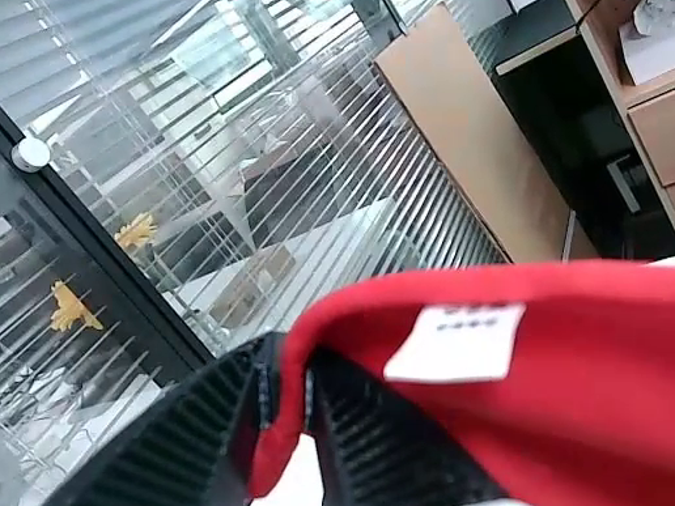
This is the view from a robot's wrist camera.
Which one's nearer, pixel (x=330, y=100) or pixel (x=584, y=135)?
pixel (x=330, y=100)
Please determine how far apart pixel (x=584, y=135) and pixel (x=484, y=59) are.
0.46 m
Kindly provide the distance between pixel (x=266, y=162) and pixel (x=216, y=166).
0.13 m
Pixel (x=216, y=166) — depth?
0.98 m
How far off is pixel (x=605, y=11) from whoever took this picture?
1.60 m
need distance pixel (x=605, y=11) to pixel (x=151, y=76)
1.27 m
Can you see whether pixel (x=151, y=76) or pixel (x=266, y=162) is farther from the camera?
pixel (x=266, y=162)
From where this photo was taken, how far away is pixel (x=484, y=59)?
1.87 m
